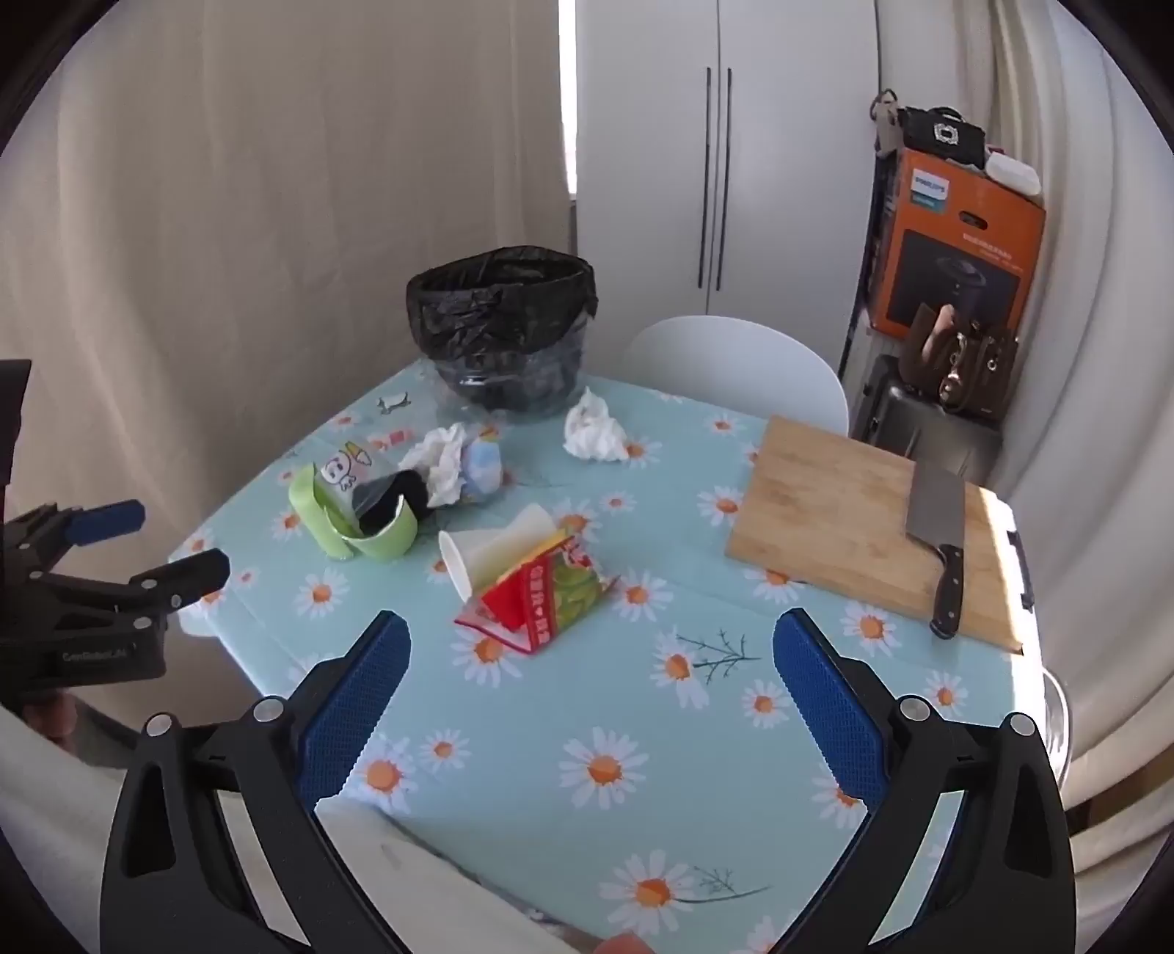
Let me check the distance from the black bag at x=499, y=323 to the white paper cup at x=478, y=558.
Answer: 0.257m
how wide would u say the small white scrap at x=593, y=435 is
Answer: 0.063m
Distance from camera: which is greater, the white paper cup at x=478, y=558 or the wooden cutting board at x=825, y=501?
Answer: the wooden cutting board
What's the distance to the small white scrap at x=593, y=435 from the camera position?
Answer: 0.498m
